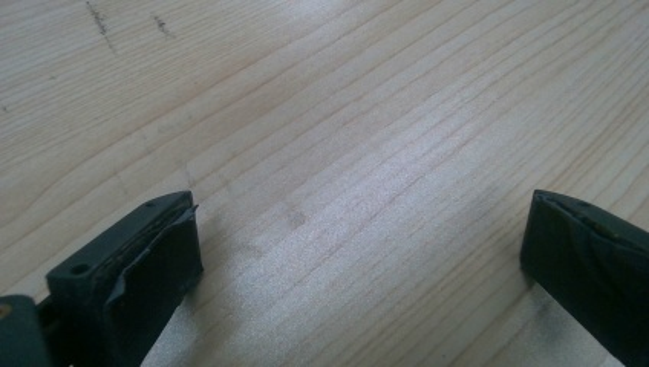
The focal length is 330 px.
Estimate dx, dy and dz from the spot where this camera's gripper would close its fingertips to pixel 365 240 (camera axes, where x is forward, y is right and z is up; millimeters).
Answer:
(-13, 2, -11)

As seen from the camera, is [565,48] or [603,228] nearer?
[603,228]

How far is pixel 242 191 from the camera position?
10.6cm

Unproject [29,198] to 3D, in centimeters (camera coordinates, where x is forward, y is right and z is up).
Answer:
(10.5, -9.4, -0.5)

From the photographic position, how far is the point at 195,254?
0.08m

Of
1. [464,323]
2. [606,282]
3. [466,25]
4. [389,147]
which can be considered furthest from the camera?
[466,25]

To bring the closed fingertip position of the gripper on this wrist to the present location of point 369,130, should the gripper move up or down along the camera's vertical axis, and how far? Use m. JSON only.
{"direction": "up", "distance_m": 0.025}

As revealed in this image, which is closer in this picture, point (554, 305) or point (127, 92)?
point (554, 305)

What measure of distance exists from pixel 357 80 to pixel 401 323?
3.32 inches

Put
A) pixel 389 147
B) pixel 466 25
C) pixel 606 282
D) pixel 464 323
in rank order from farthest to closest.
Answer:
pixel 466 25, pixel 389 147, pixel 464 323, pixel 606 282

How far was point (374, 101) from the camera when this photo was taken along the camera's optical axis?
4.72 inches

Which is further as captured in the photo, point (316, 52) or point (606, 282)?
point (316, 52)

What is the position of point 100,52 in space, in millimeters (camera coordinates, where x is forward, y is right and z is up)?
(130, -88, 52)

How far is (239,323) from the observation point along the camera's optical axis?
0.09 m

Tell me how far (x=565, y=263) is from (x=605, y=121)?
75mm

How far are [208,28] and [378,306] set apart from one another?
0.12 m

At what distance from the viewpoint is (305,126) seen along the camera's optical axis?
0.12 metres

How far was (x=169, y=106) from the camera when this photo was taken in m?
0.12

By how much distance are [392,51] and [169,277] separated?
0.364ft

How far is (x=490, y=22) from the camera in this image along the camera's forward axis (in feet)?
0.45

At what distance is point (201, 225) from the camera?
10.2cm

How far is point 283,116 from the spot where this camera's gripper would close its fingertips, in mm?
39

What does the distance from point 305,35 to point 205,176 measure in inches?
2.74

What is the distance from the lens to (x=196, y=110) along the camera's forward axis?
11.8 cm

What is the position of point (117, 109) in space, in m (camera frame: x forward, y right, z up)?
(0.119, -0.075, 0.027)

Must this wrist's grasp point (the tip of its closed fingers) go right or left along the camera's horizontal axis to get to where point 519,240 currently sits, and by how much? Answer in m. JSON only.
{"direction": "right", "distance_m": 0.049}

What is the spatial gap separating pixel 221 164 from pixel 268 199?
2.1 centimetres
